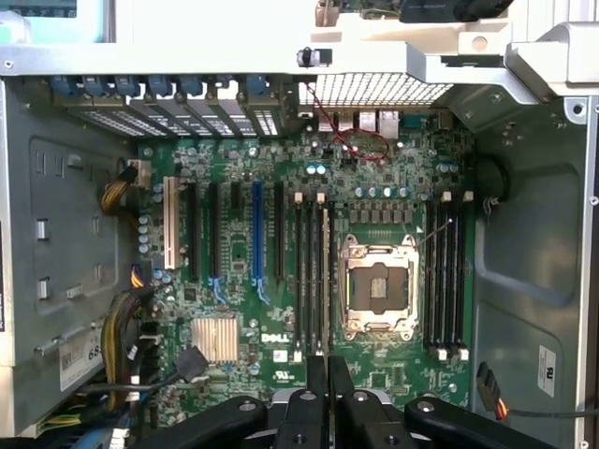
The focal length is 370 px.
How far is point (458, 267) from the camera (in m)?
0.35
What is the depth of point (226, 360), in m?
0.36
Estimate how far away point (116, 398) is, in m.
0.29
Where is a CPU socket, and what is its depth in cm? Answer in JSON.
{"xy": [379, 273], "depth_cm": 35.4}
